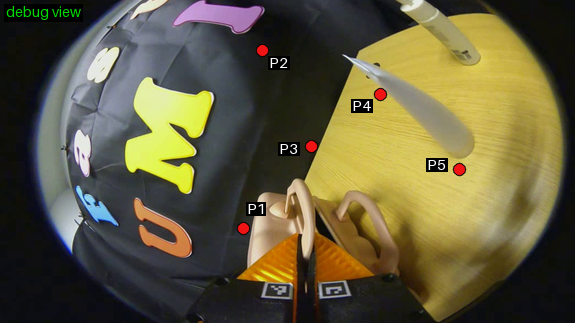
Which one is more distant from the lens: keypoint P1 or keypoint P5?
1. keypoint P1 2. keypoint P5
1
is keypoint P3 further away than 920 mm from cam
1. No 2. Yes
1
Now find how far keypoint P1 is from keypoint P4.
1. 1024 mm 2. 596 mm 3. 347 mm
2
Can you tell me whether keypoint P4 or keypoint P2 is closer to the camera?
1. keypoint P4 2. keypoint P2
1
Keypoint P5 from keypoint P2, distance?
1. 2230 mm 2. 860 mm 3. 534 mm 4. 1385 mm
3
